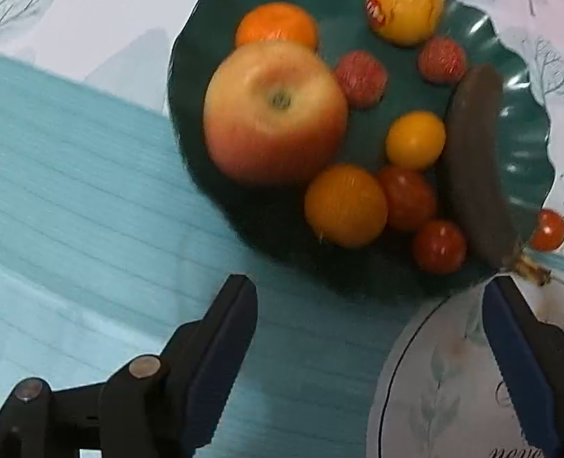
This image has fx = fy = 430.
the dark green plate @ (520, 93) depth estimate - 25.6 centimetres
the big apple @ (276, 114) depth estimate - 17.4 centimetres
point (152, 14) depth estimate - 24.5 centimetres
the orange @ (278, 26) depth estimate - 21.0 centimetres
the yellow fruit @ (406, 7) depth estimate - 22.4 centimetres
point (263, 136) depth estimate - 17.4 centimetres
